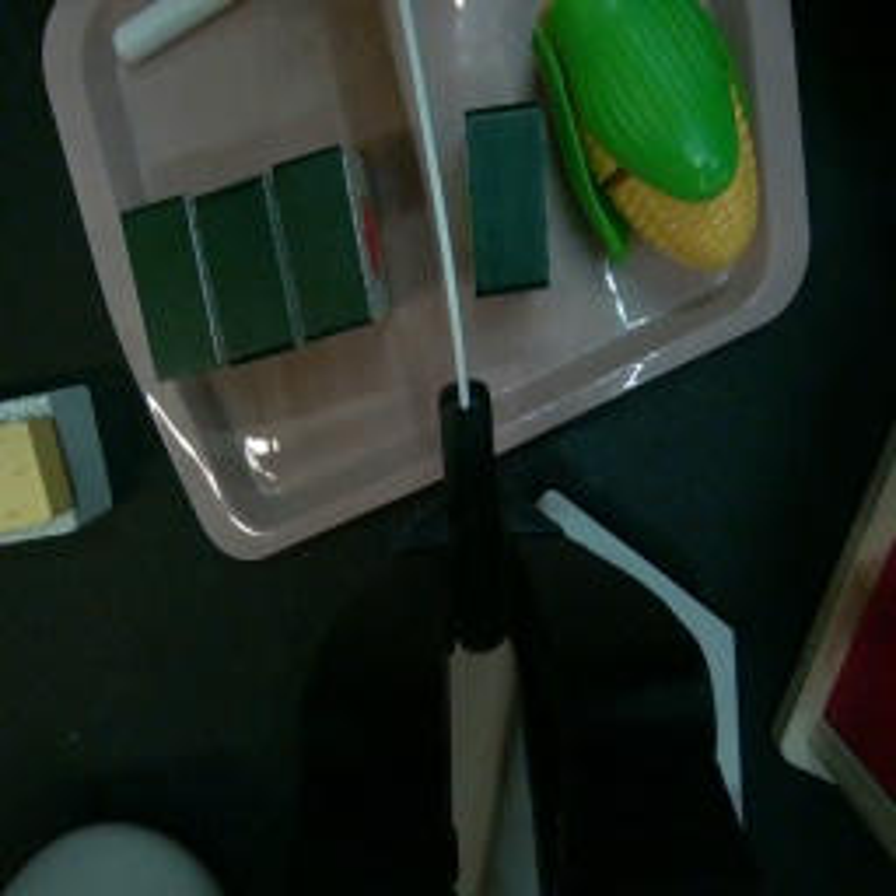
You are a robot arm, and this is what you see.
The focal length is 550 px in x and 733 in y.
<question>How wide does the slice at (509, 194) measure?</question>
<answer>20 mm</answer>
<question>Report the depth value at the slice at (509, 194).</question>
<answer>150 mm</answer>
